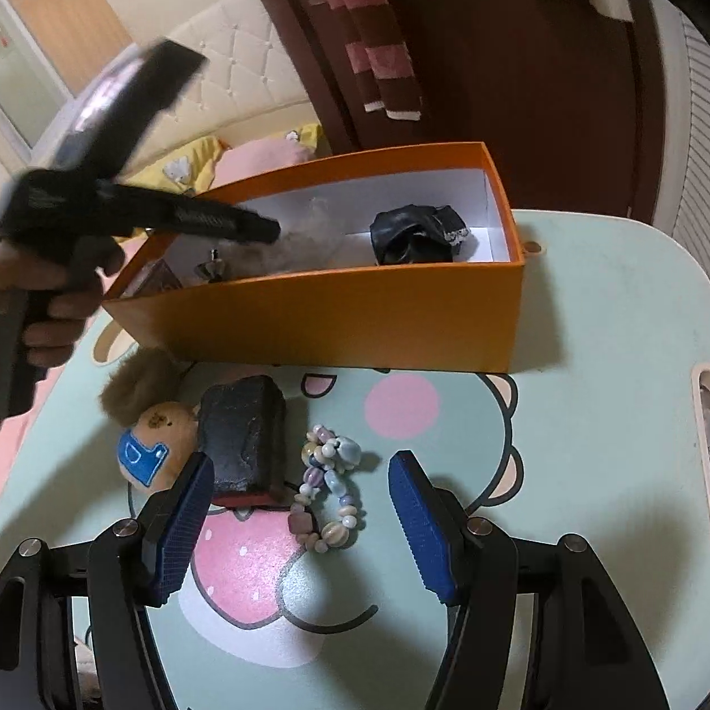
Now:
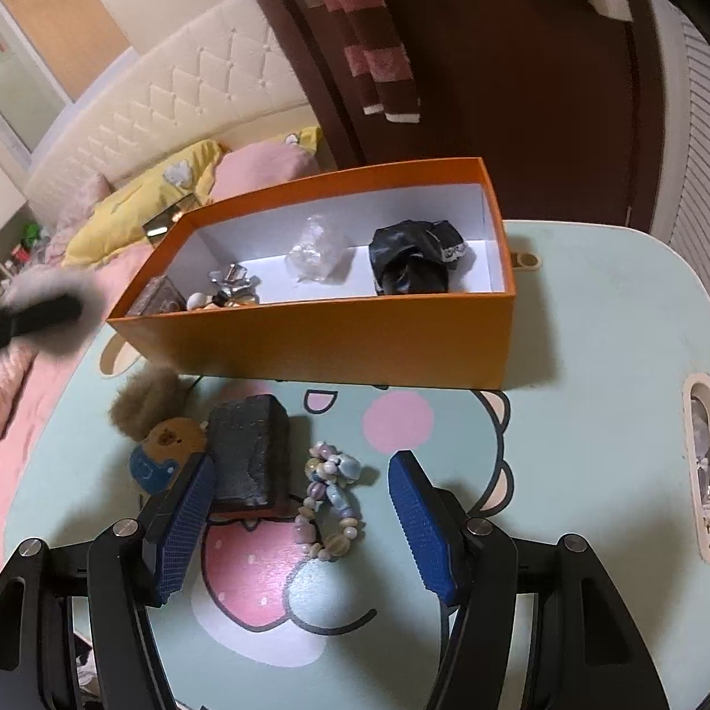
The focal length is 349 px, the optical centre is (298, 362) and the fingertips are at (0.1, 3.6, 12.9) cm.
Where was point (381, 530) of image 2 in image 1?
[382, 519]
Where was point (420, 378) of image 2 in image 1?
[424, 360]
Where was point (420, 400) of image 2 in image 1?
[423, 384]
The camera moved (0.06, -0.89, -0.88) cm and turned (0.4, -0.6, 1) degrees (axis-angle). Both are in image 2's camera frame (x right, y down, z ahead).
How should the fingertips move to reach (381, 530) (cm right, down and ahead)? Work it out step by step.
Match in image 1: (382, 519)
Lens distortion: too large to triangulate
Depth ≈ 14.5 cm
Right of the camera ≈ 3.8 cm
Down from the camera ≈ 7.8 cm
Offset = (right, down, depth) - fingertips = (3.8, 7.8, 14.5) - (0.1, 3.6, 12.9) = (3.7, 4.2, 1.6) cm
If I closed now, would that point be between the fingertips? no
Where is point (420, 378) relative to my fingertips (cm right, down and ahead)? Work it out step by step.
Match in image 1: (424, 360)
Lens distortion: small
Corrected for the turn = (424, 360) rotated by (-0.4, 0.6, -1) degrees = (428, 360)
Shift in y = 360 - 378 = -18 px
Pixels from centre = 360 - 362 = -2 px
Depth = (focal length * move down - pixels from centre * move ahead) / shift = (349 * (-0.89) - (-2) * (-0.88)) / (-18) = (-310.61 - 1.76) / (-18) = -312.37 / (-18) = 17.4 cm
Right of the camera ≈ 6.4 cm
Down from the camera ≈ 0.8 cm
Offset = (right, down, depth) - fingertips = (6.4, 0.8, 17.4) - (0.1, 3.6, 12.9) = (6.3, -2.8, 4.5) cm
If I closed now, would that point be between the fingertips? no
